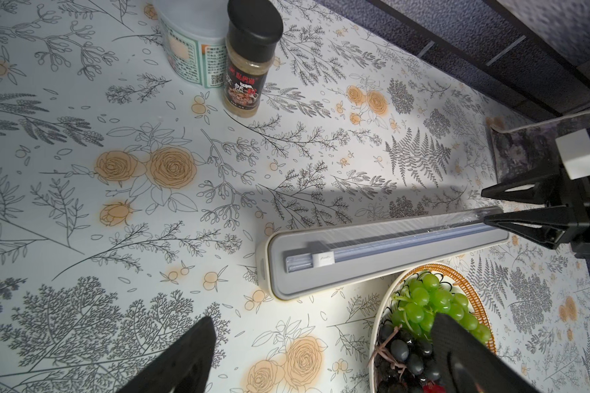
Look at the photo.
[request] Do we move right or left to line up with the small dark-lidded jar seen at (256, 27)?
[reply] left
[request] Is the small dark-lidded jar beyond where the jaws end up after a 2.8 inches advance along their pointing direction? Return a boolean.
[reply] true
[request] Up or down, going by the wrist camera, to point the end effector at the small dark-lidded jar?
[reply] up
